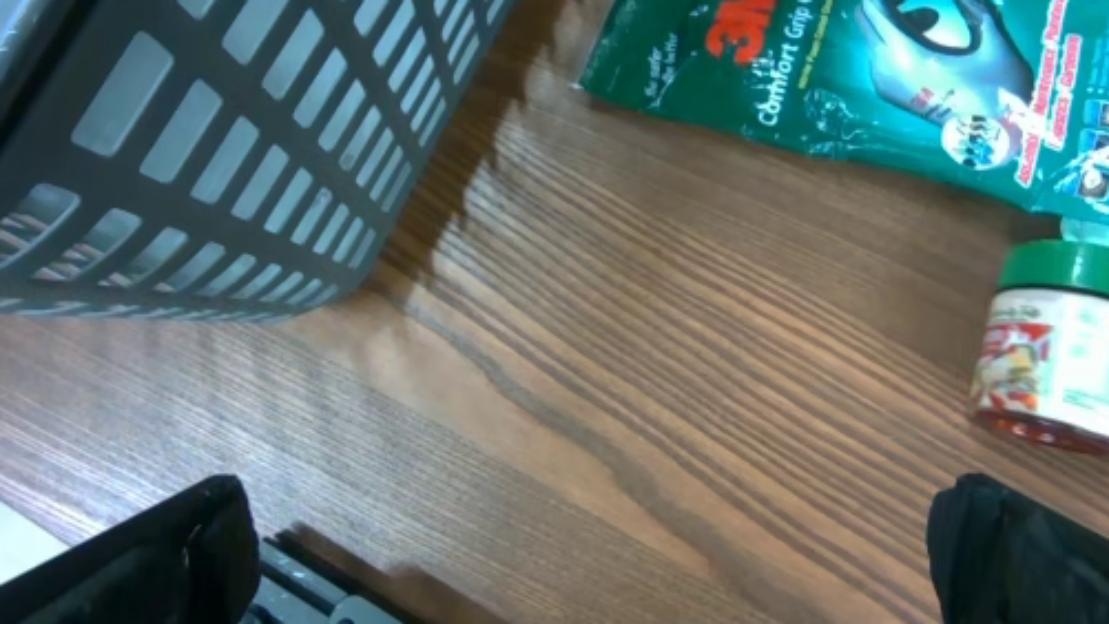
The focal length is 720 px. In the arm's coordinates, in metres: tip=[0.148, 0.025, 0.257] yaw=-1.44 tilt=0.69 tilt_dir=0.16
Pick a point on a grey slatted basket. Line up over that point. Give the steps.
Grey slatted basket: pixel (187, 182)
Where the gripper would land: (613, 457)
Offset right in the image ≈ -0.111 m
Offset up in the image ≈ 0.074 m
Image right, in the arm's axes = (cos(yaw), sin(yaw)) = (cos(-1.44), sin(-1.44)) = (0.130, -0.991)
Image up, in the arm's axes = (-sin(yaw), cos(yaw)) = (0.991, 0.130)
Move = offset right × image right + offset up × image up = -0.111 × (0.130, -0.991) + 0.074 × (0.991, 0.130) = (0.059, 0.120) m
Goal = tip + move = (0.148, 0.025) + (0.059, 0.120) = (0.207, 0.145) m
Length of the move = √(0.059² + 0.120²) = 0.134 m
Lined up to begin with (within 0.02 m)? 0.134 ≥ 0.02, so no
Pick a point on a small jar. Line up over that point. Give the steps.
Small jar: pixel (1061, 383)
Where the gripper would land: (613, 457)
Offset right in the image ≈ 0.194 m
Offset up in the image ≈ 0.033 m
Image right, in the arm's axes = (cos(yaw), sin(yaw)) = (cos(-1.44), sin(-1.44)) = (0.130, -0.991)
Image up, in the arm's axes = (-sin(yaw), cos(yaw)) = (0.991, 0.130)
Move = offset right × image right + offset up × image up = 0.194 × (0.130, -0.991) + 0.033 × (0.991, 0.130) = (0.058, -0.188) m
Goal = tip + move = (0.148, 0.025) + (0.058, -0.188) = (0.206, -0.163) m
Length of the move = √(0.058² + (-0.188)²) = 0.197 m
Lined up to begin with (within 0.02 m)? 0.197 ≥ 0.02, so no
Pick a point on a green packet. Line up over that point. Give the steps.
Green packet: pixel (983, 80)
Where the gripper would land: (613, 457)
Offset right in the image ≈ 0.190 m
Offset up in the image ≈ 0.189 m
Image right, in the arm's axes = (cos(yaw), sin(yaw)) = (cos(-1.44), sin(-1.44)) = (0.130, -0.991)
Image up, in the arm's axes = (-sin(yaw), cos(yaw)) = (0.991, 0.130)
Move = offset right × image right + offset up × image up = 0.190 × (0.130, -0.991) + 0.189 × (0.991, 0.130) = (0.212, -0.164) m
Goal = tip + move = (0.148, 0.025) + (0.212, -0.164) = (0.360, -0.139) m
Length of the move = √(0.212² + (-0.164)²) = 0.268 m
Lined up to begin with (within 0.02 m)? 0.268 ≥ 0.02, so no
